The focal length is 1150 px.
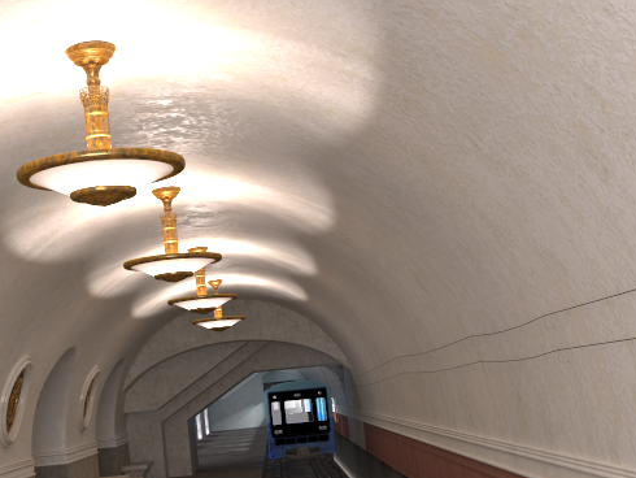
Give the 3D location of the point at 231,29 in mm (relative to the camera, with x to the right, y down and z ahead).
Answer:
(-489, -1173, 6558)

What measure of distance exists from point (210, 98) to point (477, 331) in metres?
3.33

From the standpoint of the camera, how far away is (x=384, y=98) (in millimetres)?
6820

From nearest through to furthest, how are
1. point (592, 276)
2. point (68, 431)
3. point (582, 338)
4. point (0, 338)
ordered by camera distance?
point (592, 276), point (582, 338), point (0, 338), point (68, 431)

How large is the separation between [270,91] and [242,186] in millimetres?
3887

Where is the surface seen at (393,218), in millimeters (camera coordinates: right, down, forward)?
(632, -163, 9814)

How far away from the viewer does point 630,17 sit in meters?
4.08

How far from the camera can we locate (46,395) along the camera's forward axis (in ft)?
62.1

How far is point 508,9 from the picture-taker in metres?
4.72

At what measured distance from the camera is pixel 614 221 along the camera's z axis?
5.53m

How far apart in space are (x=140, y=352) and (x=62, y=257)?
12980 mm

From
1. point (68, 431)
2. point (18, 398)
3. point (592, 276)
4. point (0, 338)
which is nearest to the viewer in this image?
point (592, 276)

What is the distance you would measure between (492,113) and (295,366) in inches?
896

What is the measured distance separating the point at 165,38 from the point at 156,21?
304 mm

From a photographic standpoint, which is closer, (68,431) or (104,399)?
(68,431)

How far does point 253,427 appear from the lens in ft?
203

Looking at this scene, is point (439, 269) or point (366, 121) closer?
point (366, 121)

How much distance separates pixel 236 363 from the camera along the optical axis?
2743 cm

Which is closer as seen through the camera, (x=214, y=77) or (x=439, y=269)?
(x=214, y=77)

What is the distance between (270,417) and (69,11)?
3151 centimetres

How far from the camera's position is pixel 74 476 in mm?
19506

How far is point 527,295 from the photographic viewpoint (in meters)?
7.76

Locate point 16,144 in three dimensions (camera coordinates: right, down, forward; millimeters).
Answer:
(-2245, -704, 8492)
